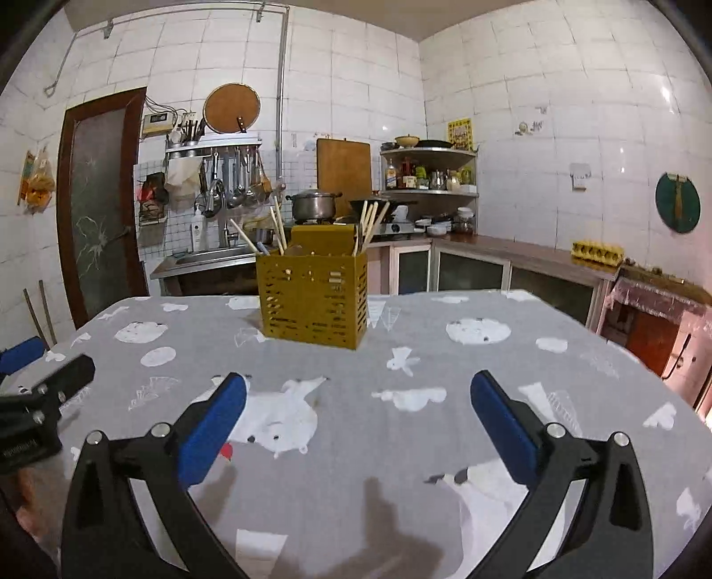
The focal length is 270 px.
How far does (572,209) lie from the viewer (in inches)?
49.39

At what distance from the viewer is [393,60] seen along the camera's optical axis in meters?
1.766

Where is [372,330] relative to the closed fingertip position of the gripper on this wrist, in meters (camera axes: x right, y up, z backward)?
(0.023, -0.024, -0.301)

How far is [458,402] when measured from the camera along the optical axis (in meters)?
0.256

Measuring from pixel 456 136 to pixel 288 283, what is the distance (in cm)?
217.3

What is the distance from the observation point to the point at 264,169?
60.66 inches

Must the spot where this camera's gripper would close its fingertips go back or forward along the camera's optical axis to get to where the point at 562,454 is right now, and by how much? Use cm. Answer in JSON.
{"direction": "back", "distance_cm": 8.0}

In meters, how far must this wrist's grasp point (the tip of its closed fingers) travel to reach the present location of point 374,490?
0.116

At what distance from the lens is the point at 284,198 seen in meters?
1.658

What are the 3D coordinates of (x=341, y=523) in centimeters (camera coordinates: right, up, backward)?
(-1.0, -15.6, -13.6)

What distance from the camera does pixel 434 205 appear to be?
2.141 meters

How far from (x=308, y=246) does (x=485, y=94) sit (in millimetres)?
2095

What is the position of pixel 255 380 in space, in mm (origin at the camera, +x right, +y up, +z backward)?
(-121, -105, -300)

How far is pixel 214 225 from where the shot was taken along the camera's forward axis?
4.798ft

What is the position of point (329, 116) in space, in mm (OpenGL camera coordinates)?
(-193, 1255, -1664)

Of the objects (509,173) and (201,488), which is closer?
(201,488)

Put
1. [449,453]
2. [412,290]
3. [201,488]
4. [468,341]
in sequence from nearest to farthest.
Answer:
[201,488] → [449,453] → [468,341] → [412,290]

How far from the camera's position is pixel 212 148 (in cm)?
126.8

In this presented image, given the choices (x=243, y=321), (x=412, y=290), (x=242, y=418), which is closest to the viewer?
(x=242, y=418)

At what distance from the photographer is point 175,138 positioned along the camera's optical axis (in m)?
1.138

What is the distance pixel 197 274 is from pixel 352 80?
1793mm

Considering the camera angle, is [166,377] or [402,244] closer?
[166,377]

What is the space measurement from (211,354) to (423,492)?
329 millimetres

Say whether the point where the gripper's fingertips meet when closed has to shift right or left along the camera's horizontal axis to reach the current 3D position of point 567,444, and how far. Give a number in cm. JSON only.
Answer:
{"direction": "right", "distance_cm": 5.9}

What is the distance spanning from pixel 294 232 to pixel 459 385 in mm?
334

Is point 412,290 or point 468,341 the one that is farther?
point 412,290

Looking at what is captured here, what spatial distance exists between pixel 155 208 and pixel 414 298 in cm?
140.8
